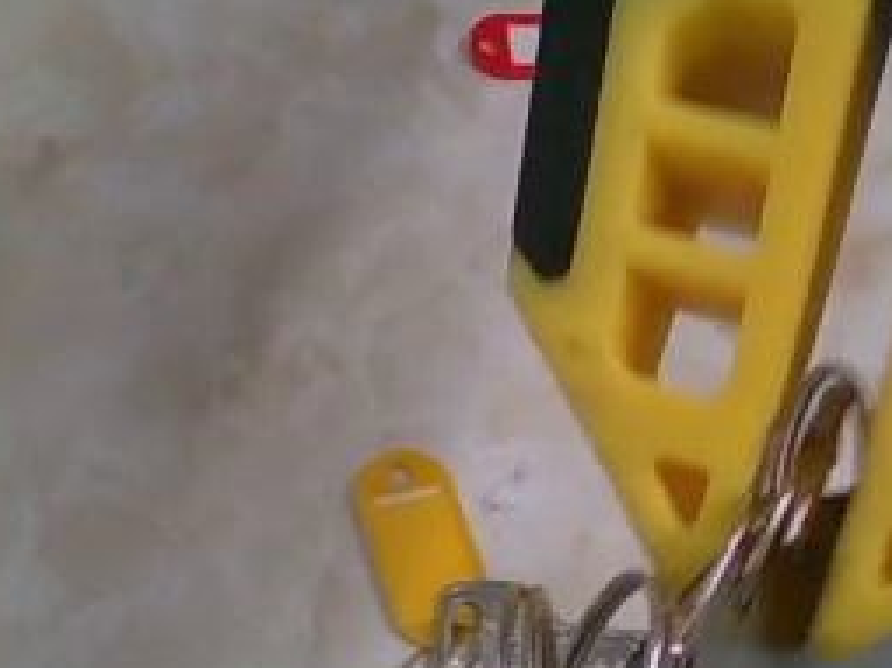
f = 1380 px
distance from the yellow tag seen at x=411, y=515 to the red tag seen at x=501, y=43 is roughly one hundred fifty-eight millimetres
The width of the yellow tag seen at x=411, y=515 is twenty-two millimetres.
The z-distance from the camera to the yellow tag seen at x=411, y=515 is three hundred millimetres.
